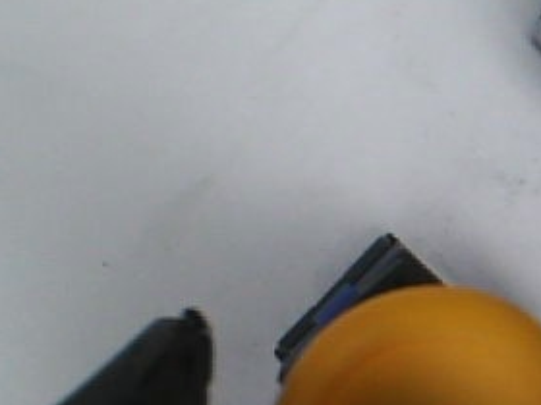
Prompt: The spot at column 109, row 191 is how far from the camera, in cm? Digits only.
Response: 18.6

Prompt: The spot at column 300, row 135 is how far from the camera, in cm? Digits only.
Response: 18.4

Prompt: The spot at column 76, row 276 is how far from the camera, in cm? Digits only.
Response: 18.7

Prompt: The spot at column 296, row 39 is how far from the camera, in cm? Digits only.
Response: 18.4

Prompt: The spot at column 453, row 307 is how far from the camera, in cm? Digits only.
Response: 10.9

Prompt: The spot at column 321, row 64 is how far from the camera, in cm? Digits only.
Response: 18.4

